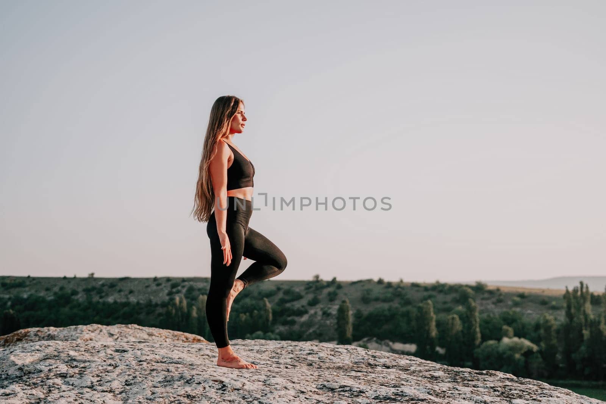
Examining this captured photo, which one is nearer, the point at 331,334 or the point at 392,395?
the point at 392,395

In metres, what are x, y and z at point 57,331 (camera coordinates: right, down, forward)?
(-4.20, 2.22, 9.01)

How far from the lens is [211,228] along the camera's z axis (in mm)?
5820

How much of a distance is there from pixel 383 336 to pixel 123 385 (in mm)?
52695

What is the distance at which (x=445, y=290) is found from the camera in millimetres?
72000

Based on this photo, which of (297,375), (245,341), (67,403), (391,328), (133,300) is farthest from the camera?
(133,300)

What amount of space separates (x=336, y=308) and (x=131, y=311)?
26.0 metres

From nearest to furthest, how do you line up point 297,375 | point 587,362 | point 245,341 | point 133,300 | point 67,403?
point 67,403, point 297,375, point 245,341, point 587,362, point 133,300

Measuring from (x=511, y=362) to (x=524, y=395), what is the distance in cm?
4193

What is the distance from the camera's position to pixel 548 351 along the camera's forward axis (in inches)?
1762

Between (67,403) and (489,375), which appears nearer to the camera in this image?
(67,403)

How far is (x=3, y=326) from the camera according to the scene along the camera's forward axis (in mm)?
59625

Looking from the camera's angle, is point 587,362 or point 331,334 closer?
point 587,362

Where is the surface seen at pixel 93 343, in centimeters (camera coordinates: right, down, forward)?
(-255, 173, 641)

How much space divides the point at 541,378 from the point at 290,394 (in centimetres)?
4574

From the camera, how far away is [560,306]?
6350 cm

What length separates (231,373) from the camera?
533 cm

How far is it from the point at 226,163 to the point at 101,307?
226 feet

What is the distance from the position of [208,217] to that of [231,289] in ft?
2.91

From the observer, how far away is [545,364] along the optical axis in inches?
1753

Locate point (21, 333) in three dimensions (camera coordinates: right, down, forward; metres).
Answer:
(-4.80, 2.24, 8.95)

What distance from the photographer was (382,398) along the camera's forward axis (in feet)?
16.0

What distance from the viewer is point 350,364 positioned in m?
6.64
